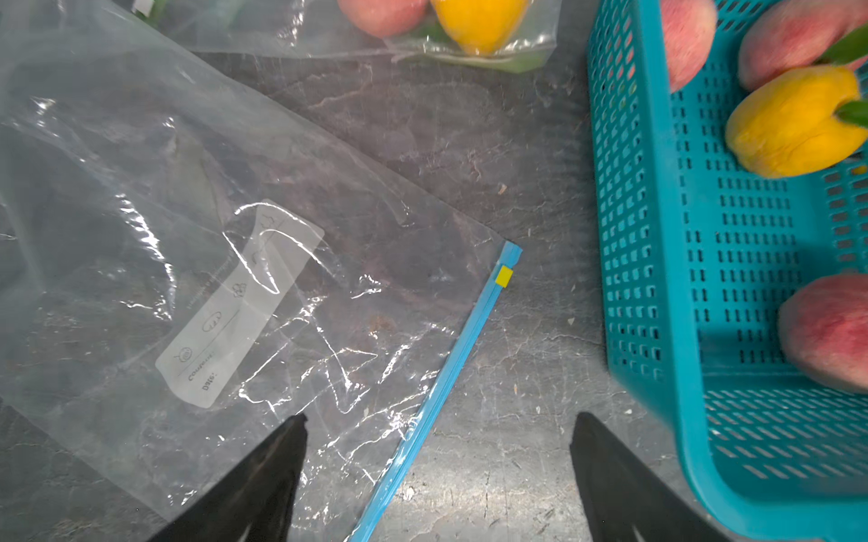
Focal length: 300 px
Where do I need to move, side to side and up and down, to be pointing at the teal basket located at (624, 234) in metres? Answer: Right 0.119 m; up 0.016 m.
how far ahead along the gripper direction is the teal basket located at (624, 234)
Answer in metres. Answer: 0.118 m.
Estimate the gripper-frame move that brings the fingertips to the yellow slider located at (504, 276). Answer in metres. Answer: Right 0.051 m; down 0.026 m; forward 0.141 m.
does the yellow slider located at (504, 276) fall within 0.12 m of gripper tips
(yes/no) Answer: No.
